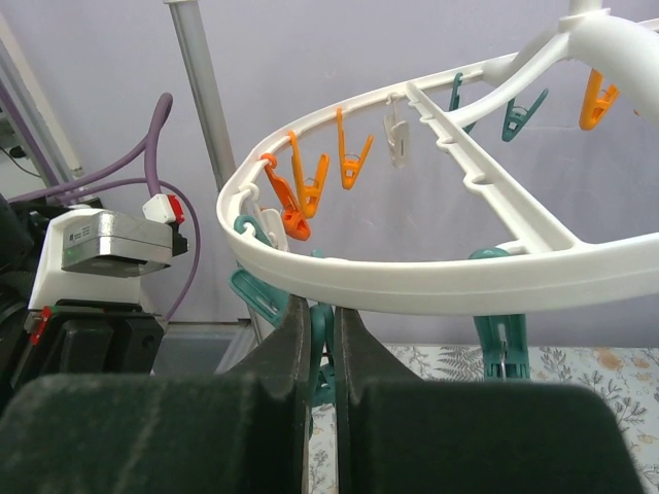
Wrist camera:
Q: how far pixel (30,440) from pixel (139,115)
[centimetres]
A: 65.3
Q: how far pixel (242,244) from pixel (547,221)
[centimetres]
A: 10.4
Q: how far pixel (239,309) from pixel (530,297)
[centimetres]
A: 70.7
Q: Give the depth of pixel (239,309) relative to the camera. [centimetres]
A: 76.5
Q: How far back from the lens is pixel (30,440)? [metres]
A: 0.031
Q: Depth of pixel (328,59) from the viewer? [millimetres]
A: 497
